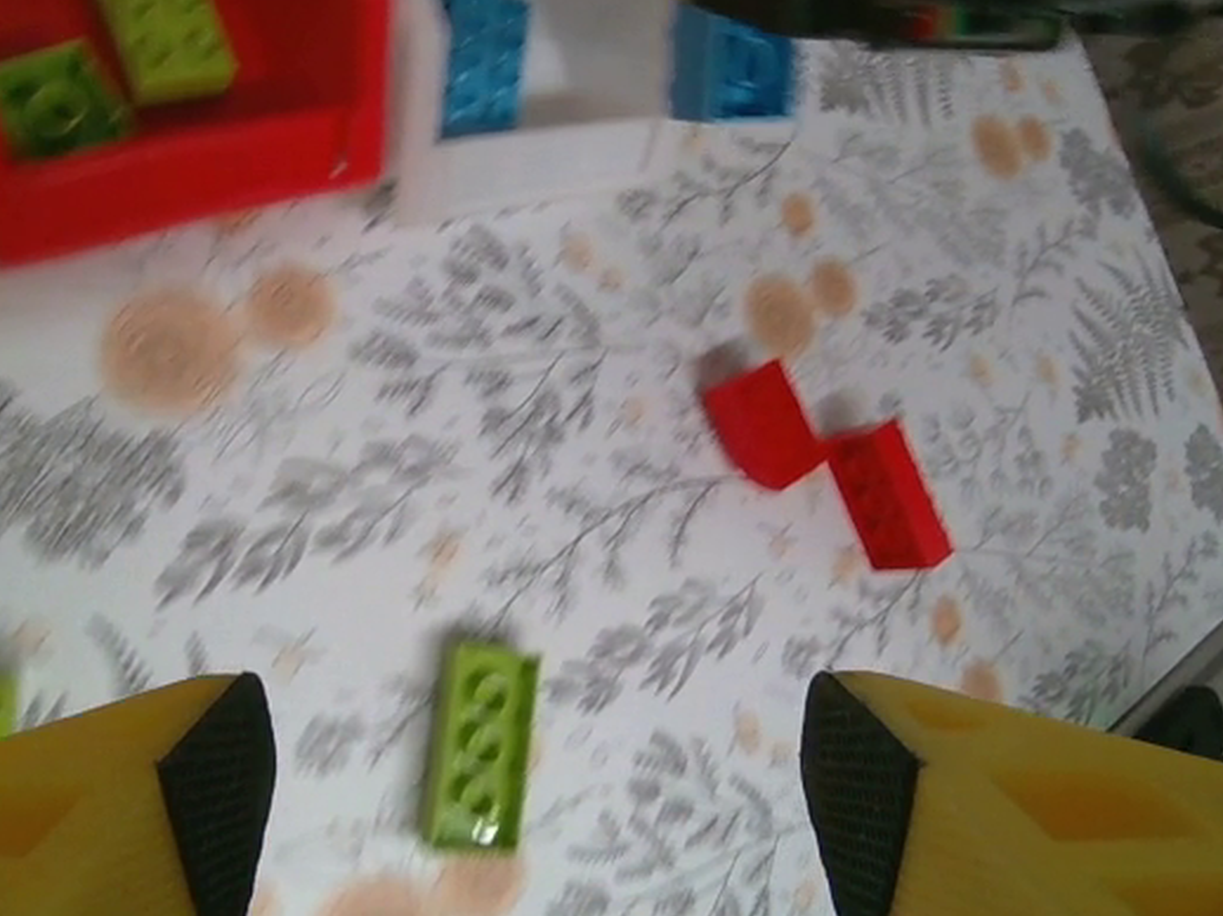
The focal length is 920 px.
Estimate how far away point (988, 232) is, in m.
0.505
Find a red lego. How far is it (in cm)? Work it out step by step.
Location: (881, 485)
Edge pixels: (859, 433), (916, 568)
Span in pixels = √((916 - 859)² + (568 - 433)²) = 147 px
Real span ≈ 6.2 cm
Depth = focal length × real span / span in pixels = 920 × 6.2 / 147 = 38.8 cm
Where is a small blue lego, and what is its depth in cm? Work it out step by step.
Location: (735, 69)
Edge pixels: (675, 62), (793, 70)
Span in pixels = √((793 - 675)² + (70 - 62)²) = 118 px
Real span ≈ 3.2 cm
Depth = focal length × real span / span in pixels = 920 × 3.2 / 118 = 24.9 cm
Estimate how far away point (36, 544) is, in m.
0.261
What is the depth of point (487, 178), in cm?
31.3
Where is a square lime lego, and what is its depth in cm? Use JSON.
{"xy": [57, 107], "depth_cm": 26.5}
